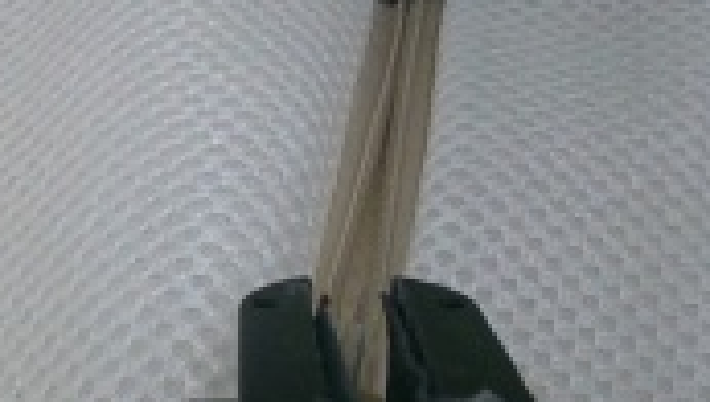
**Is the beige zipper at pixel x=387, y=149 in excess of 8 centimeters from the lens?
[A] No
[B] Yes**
B

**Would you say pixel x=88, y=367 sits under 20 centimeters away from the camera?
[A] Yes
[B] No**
A

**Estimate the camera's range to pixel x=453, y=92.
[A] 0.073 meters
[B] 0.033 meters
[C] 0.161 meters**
C

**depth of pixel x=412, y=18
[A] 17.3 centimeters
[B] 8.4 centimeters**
A

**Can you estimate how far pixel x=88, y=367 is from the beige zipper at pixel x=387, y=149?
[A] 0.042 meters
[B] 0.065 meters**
B

